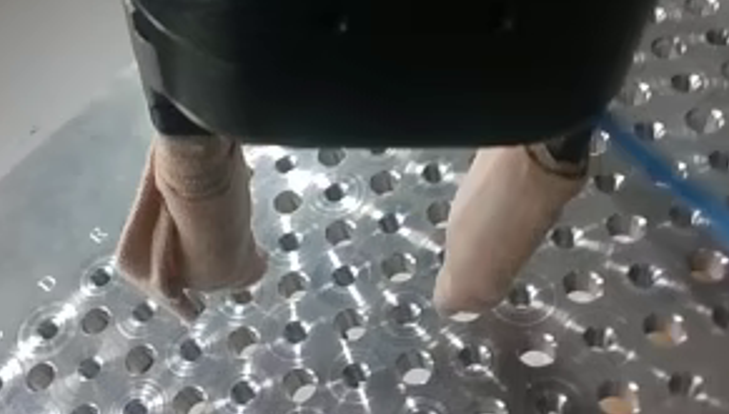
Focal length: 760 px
Please report the distance between the lens and the point at (96, 18). Use centimetres.
143.4
Estimate depth: the point at (594, 174). Use centimetres.
20.5
Looking at this photo, what's the depth of the point at (3, 214)? Use centimetres.
23.6
Tell me the distance between the point at (655, 91) and the point at (594, 174). Use centimetres.
3.2
Depth reading at the point at (645, 106)? Use centimetres.
21.4
Say the depth of the point at (161, 342). Use centimetres.
19.9
